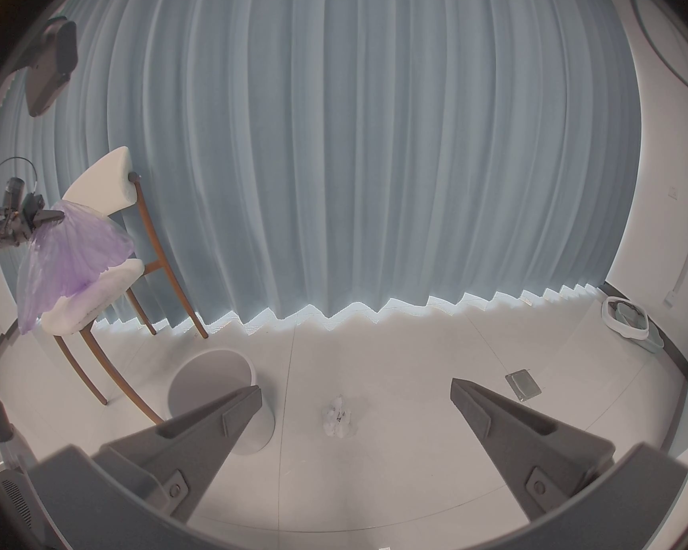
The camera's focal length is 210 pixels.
Query: I need the depth offset of the point at (289, 146) relative to the point at (421, 438), please. A rough figure will do. Use a full sentence.
Result: The point at (289, 146) sits deeper in the scene than the point at (421, 438), by 16cm.
Query: I need the depth offset of the point at (420, 325) relative to the point at (443, 136), please. A rough figure will do. Use a full sentence.
Result: The point at (420, 325) sits deeper in the scene than the point at (443, 136), by 27cm.
Query: I need the depth offset of the point at (345, 283) relative to the point at (238, 218), please. A rough figure will do. Use a full sentence.
Result: The point at (345, 283) sits deeper in the scene than the point at (238, 218), by 15cm.
Query: distance from camera to the point at (319, 270)? A rough figure will do. Use a full sentence.
Result: By my estimate, the point at (319, 270) is 78cm from the camera.
Query: What's the length of the vector from the point at (420, 325) to the point at (443, 136)? A rough figure will do. Use a full sentence.
Result: The point at (443, 136) lies at a distance from the point at (420, 325) of about 73cm.
Query: The point at (238, 218) to the point at (289, 146), how far? A rough figure will do. Use a full sentence.
Result: The segment joining the point at (238, 218) and the point at (289, 146) has a length of 31cm.
Query: Length of the straight line joining the point at (345, 283) and the point at (319, 270)? A rough figure will do. Use a full sentence.
Result: The straight-line distance between the point at (345, 283) and the point at (319, 270) is 14cm.
